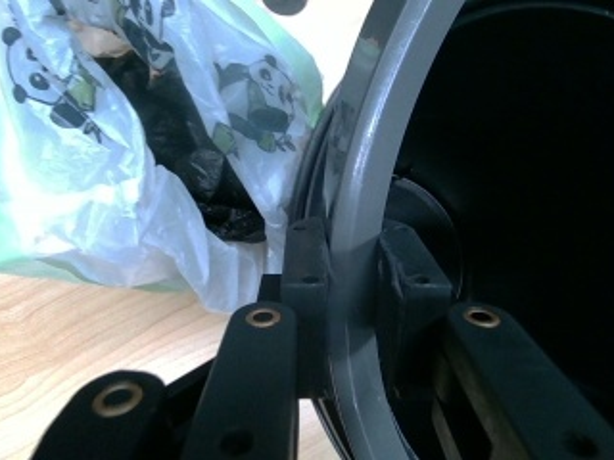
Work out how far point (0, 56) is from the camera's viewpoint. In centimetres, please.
21.2 cm.
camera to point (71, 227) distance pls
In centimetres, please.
20.5 cm.
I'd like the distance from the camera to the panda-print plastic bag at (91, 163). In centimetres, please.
21.5 cm.
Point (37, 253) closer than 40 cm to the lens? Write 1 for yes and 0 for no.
1
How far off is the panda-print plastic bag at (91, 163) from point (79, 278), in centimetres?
7.6 cm.
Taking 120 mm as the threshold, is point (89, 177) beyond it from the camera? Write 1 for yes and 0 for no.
1
